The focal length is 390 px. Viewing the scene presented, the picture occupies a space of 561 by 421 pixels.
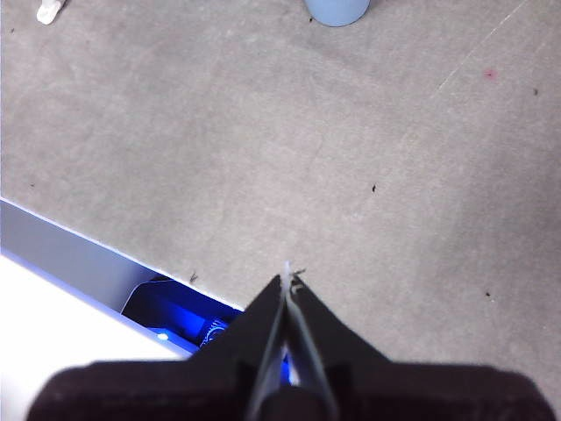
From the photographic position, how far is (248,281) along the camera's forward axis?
0.317 m

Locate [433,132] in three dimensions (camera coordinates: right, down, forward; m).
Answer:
(0.118, -0.062, 0.320)

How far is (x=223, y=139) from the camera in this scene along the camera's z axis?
34.4cm

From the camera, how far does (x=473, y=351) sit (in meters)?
0.285

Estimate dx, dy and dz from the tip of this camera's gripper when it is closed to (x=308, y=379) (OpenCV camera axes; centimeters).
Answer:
(0.5, 1.3, -4.3)

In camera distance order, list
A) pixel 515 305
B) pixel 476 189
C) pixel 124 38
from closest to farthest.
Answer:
pixel 515 305
pixel 476 189
pixel 124 38

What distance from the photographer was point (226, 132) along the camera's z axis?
34.5 cm

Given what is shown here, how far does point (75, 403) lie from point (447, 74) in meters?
0.347

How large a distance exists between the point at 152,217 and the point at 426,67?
263 mm

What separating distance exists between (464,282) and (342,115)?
0.536ft

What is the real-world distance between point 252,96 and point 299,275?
16.1cm

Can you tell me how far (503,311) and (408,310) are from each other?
2.60 inches

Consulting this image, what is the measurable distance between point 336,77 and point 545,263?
21.8 centimetres

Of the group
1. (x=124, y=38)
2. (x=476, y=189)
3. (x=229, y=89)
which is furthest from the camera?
(x=124, y=38)

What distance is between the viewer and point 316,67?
34.5cm

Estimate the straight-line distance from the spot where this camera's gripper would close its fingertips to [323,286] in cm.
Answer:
18.0

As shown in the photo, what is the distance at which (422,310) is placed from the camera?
0.968 feet

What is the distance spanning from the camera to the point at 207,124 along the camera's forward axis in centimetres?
34.9

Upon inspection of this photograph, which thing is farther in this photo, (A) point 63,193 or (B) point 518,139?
(A) point 63,193

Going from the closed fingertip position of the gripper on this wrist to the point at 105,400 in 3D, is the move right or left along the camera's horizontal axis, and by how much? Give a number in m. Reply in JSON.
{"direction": "left", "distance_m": 0.024}

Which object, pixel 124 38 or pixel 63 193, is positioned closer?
pixel 63 193

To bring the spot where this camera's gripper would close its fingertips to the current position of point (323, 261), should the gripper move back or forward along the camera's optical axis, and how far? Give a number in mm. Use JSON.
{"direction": "forward", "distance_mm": 179}

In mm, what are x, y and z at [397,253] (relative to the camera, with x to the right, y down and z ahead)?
(85, 34, 306)

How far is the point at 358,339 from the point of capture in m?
0.090

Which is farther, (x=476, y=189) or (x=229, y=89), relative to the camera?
(x=229, y=89)

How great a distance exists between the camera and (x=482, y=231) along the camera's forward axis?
30.0cm

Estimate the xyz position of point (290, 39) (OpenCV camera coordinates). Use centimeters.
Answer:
(0.3, -15.2, 35.4)
